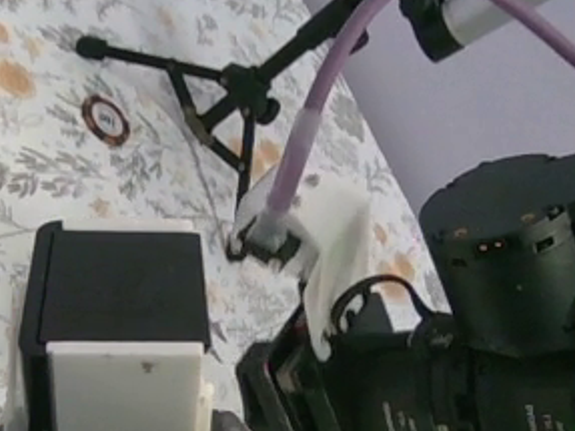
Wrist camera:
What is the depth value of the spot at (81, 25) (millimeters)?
643 mm
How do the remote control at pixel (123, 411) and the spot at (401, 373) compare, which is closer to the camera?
the remote control at pixel (123, 411)
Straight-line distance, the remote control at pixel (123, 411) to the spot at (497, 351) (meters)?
0.261 m
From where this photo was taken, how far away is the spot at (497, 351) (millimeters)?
340 mm
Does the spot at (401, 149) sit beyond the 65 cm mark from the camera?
yes
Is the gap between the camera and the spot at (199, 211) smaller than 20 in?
no
